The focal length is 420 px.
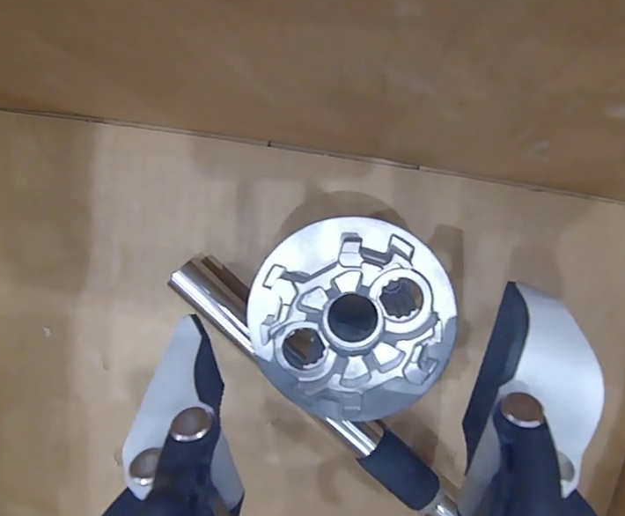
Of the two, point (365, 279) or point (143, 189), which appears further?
point (143, 189)

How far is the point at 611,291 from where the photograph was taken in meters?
0.156

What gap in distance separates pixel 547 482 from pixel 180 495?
0.206 feet

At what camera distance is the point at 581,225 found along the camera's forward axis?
155mm

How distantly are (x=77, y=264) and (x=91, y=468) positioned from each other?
0.092 meters

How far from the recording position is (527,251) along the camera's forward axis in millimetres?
159

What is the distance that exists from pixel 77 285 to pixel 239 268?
6.7cm

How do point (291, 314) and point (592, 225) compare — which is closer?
point (291, 314)

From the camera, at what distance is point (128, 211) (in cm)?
17.5

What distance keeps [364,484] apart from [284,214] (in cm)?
12.2

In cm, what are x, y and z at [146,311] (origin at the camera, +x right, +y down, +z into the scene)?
(-6.8, 2.4, 17.9)

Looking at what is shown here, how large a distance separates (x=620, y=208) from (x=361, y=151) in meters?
0.104

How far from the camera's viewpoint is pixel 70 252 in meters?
0.179

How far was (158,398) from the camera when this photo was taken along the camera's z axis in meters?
0.099

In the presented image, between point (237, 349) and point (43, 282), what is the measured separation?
0.082 m

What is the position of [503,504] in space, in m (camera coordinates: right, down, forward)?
(0.031, 0.041, 0.062)

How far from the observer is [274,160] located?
0.166 meters

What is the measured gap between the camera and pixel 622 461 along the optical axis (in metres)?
0.162

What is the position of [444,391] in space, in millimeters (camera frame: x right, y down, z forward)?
(54, 58, 169)

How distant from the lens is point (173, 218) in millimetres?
173

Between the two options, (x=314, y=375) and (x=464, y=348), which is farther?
(x=464, y=348)
